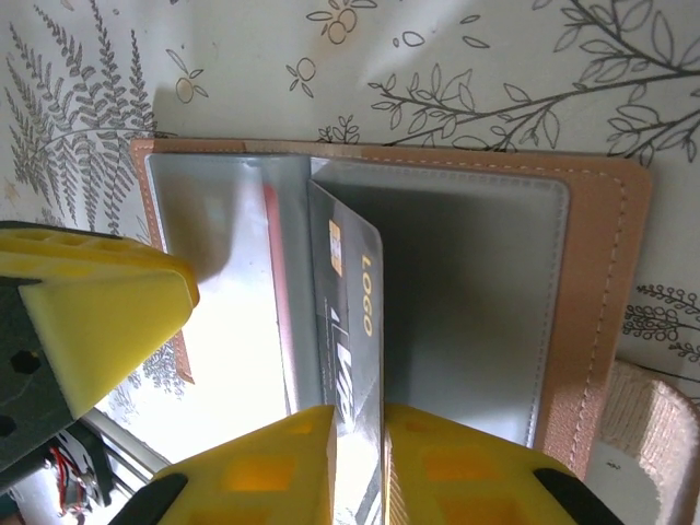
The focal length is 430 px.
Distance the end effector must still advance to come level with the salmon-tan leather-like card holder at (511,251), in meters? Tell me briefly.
About 0.015 metres along the axis.
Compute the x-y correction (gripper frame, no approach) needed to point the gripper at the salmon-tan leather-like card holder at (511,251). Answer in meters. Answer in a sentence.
Move 0.033 metres to the right and 0.035 metres up.
